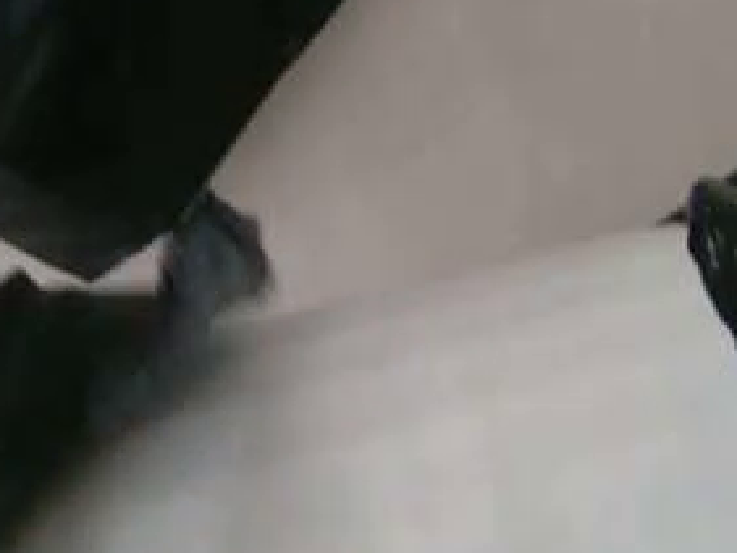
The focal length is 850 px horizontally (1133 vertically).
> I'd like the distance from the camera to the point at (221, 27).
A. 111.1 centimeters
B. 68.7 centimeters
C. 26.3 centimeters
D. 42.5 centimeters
D.
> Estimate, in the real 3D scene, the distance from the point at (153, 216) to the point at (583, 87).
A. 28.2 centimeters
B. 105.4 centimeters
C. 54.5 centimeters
A.
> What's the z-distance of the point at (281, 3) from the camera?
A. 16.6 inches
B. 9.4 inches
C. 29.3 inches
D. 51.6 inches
A.
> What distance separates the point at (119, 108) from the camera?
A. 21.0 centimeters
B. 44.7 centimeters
B.
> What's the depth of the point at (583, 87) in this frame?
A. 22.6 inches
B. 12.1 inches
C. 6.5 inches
A.
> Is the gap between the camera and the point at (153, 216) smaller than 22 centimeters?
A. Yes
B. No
B.
